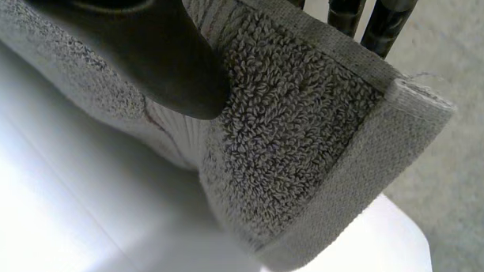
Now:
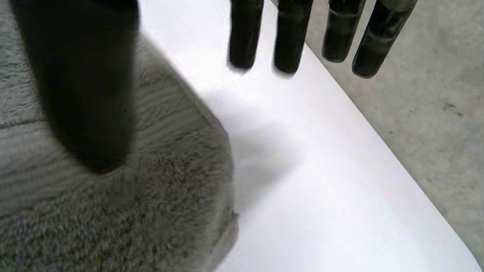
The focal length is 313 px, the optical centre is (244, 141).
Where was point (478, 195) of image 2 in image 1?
[409, 180]
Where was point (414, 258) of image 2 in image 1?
[366, 230]
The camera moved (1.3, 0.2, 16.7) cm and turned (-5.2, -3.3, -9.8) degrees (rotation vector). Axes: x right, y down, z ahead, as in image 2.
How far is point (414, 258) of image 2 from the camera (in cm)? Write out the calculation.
Same point in image 1: (366, 230)
Lens distortion: small
With the camera's turn undone = (366, 230) rotated by (5.2, 3.3, 9.8) degrees = (369, 223)
Shift in x = 369 - 414 = -45 px
Pixels from centre = 369 - 244 = 125 px
Depth = (focal length * move right - pixels from centre * move ahead) / shift = (313 * 1.3 - 125 * 16.7) / (-45) = (406.9 - 2087.5) / (-45) = -1680.6 / (-45) = 37.3 cm
